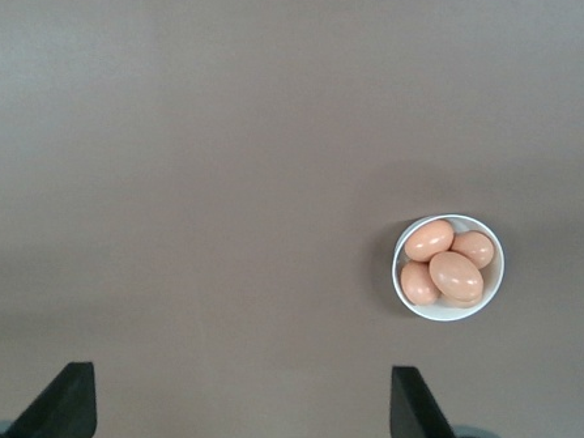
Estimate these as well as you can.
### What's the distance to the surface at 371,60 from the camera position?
It's roughly 52.7 centimeters from the lens.

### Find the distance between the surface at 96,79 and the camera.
I'd estimate 52.6 centimeters.

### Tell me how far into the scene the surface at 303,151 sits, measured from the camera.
Looks like 55.0 centimeters.

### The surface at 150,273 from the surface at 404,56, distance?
~36.9 centimeters

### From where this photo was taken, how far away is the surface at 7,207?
About 55.9 centimeters from the camera.

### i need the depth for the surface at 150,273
Looks like 58.2 centimeters.

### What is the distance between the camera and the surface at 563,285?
59.3 centimeters or so.

